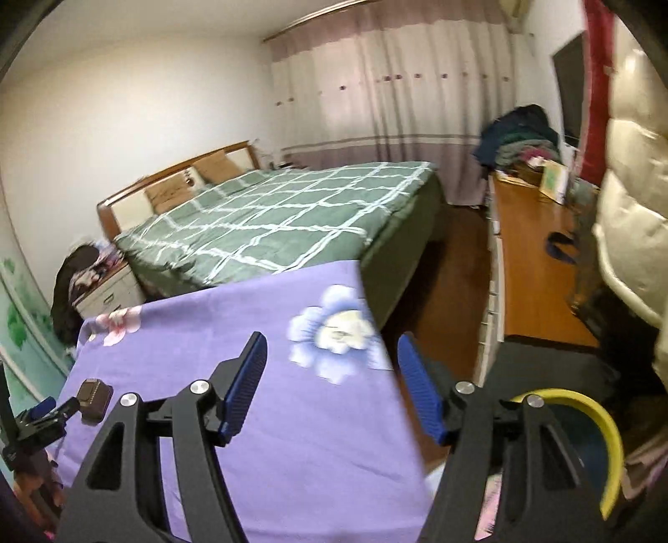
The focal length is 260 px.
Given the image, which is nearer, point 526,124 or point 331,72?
point 526,124

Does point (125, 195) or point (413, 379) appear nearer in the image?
point (413, 379)

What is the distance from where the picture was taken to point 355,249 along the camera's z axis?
2.773 ft

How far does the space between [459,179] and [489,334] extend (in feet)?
7.20

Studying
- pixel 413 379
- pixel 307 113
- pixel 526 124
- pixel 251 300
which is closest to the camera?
pixel 413 379

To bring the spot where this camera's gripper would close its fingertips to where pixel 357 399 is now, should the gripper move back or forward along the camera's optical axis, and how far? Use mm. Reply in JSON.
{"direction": "forward", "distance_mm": 88}

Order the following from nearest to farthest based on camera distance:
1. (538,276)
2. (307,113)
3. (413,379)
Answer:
(413,379)
(538,276)
(307,113)

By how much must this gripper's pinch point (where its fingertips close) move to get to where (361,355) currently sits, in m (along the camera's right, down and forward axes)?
(0.030, 0.049, 0.127)

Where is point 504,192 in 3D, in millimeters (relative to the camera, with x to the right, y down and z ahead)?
(935, -436, 1109)

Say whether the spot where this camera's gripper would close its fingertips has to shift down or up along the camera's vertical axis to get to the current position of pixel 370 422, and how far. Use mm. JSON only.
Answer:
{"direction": "down", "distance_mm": 92}

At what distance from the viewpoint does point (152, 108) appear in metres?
1.65

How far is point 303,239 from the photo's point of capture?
3.109 ft

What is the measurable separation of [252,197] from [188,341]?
175.7 centimetres

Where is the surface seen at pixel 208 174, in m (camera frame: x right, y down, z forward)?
(-1.227, -0.989, 2.222)

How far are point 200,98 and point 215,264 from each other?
2.39m

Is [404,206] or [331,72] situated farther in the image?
[331,72]

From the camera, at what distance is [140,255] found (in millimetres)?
1375

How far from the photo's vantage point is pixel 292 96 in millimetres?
2730

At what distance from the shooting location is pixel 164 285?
1.21 metres

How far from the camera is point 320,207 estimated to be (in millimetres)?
1253

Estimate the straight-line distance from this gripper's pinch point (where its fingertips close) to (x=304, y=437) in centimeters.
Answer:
12.9

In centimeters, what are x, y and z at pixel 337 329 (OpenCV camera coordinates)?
(0.7, 6.5, 29.2)

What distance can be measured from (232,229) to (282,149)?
245.2 centimetres

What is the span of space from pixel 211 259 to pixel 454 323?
1.24 m

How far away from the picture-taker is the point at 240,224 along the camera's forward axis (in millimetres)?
1323

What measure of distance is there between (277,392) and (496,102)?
294.3cm

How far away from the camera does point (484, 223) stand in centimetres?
212.5
